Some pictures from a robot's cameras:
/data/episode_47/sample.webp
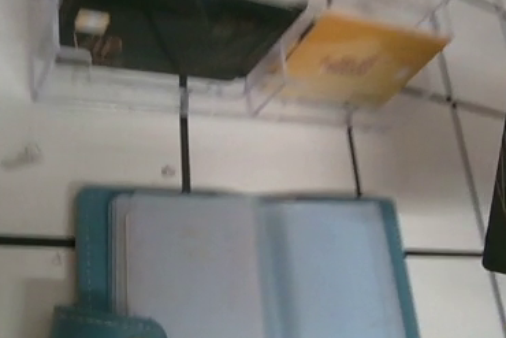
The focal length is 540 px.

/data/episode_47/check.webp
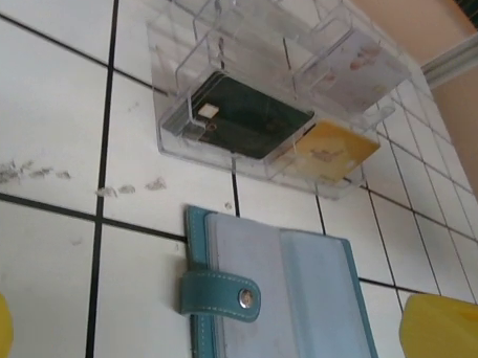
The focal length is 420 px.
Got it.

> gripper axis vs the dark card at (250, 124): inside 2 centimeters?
no
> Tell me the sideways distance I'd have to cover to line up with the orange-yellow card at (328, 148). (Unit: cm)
9.7 centimeters right
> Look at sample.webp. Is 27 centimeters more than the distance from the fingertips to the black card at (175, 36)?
yes
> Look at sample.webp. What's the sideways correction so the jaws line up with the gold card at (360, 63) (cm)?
5.6 centimeters right
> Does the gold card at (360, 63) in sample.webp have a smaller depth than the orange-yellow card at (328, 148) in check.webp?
yes
